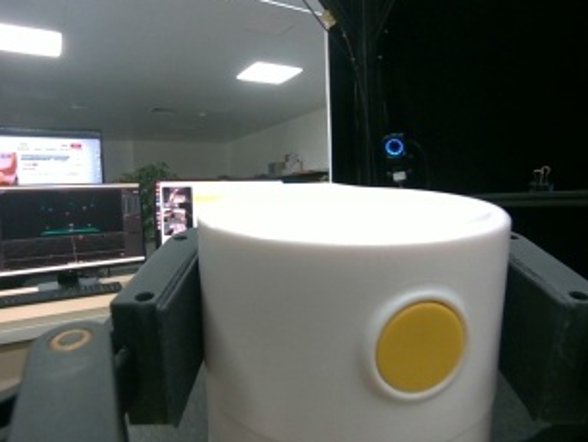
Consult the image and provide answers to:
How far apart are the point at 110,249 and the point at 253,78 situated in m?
3.174

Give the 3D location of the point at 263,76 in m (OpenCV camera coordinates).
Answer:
(-0.318, -1.508, 4.381)

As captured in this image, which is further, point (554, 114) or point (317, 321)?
point (554, 114)

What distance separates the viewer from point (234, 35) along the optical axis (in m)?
3.578

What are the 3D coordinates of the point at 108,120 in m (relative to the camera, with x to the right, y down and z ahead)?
(-2.356, -1.280, 5.410)

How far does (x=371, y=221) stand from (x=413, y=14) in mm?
1331

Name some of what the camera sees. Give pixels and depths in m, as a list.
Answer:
- white bottle (344, 317): 0.062 m
- monitors (58, 226): 1.619 m

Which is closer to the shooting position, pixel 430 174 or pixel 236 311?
pixel 236 311

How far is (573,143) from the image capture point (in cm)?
88.4

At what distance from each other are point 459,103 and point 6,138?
394.6cm

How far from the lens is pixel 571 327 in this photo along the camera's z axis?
6.8cm

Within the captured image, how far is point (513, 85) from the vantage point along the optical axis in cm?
98.6

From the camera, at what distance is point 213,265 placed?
74mm

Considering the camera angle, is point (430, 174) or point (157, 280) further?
point (430, 174)

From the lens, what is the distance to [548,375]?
0.233 ft

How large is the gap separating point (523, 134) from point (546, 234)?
0.243 m

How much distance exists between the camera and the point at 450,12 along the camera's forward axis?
3.632ft

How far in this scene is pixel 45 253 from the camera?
159.3cm
